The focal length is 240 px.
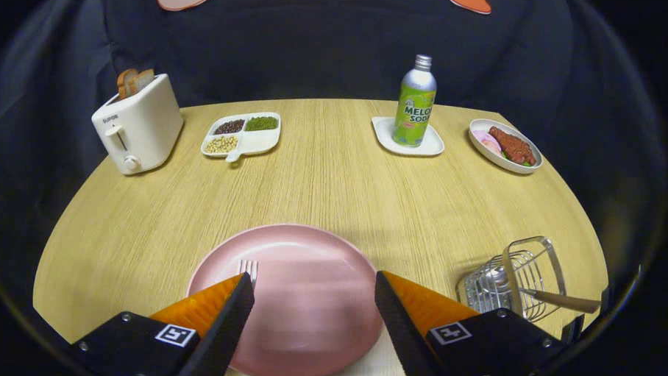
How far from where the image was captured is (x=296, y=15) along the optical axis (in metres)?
0.488

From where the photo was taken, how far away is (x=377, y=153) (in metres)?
0.441

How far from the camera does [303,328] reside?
0.670 feet

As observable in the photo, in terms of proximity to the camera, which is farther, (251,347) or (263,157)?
(263,157)

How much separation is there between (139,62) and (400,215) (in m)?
1.012

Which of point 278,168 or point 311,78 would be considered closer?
point 278,168

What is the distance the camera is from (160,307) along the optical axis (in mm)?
198

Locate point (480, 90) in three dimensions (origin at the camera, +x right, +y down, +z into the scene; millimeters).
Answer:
(510, -373, 646)

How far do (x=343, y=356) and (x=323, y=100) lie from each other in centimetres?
64.5

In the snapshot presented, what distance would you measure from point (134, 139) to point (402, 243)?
1.580 feet

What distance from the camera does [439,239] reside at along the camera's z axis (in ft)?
0.980

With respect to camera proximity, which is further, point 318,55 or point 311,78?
point 311,78

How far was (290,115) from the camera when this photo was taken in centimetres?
55.0

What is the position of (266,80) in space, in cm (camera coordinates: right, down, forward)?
(-20.2, -38.0, 65.4)

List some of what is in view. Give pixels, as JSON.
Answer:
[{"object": "spoon", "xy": [563, 302]}, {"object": "fork", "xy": [248, 270]}, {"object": "wire cutlery holder", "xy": [519, 274]}]

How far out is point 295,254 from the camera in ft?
0.897

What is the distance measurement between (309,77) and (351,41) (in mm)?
180

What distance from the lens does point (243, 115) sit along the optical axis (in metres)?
0.511
